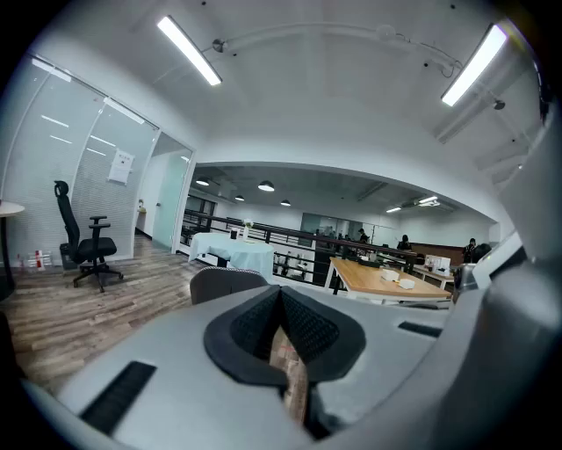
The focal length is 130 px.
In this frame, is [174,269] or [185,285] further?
[174,269]

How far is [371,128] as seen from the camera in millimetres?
1835

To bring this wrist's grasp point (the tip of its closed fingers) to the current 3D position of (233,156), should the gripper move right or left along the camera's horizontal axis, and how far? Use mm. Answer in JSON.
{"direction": "left", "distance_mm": 943}

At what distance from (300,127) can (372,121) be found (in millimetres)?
1399

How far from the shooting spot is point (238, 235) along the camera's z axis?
1877 mm

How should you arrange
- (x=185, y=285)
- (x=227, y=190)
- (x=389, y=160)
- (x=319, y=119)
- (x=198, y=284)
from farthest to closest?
(x=227, y=190), (x=319, y=119), (x=389, y=160), (x=185, y=285), (x=198, y=284)

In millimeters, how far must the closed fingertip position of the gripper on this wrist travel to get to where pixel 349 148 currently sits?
2561

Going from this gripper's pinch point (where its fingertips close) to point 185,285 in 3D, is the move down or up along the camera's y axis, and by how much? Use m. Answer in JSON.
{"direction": "down", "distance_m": 0.807}

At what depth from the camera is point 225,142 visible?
99.98 inches

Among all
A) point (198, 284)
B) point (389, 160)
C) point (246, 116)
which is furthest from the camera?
point (246, 116)

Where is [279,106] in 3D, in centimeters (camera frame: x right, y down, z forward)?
(1.4, -242.4, 222.8)

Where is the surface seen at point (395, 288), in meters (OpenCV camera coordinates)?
(0.868, 0.489, 0.736)

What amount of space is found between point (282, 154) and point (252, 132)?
90.3cm

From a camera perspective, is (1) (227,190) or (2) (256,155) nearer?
(2) (256,155)

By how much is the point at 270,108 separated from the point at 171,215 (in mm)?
3174

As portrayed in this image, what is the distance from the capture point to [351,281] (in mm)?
839

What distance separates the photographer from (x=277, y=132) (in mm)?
2258

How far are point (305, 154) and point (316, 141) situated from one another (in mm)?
324

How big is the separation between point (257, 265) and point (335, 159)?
2018mm

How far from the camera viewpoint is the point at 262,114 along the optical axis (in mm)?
2343

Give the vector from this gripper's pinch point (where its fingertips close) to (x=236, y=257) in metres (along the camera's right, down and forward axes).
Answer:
(-0.396, 0.265, 1.050)

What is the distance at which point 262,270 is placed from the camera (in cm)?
133.3

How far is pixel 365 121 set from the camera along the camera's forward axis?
72.62 inches

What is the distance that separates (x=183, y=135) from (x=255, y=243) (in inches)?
105.29

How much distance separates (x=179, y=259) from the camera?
2279 mm

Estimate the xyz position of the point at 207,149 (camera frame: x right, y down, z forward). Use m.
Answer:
(-1.666, -1.716, 2.643)

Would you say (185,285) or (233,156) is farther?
(233,156)
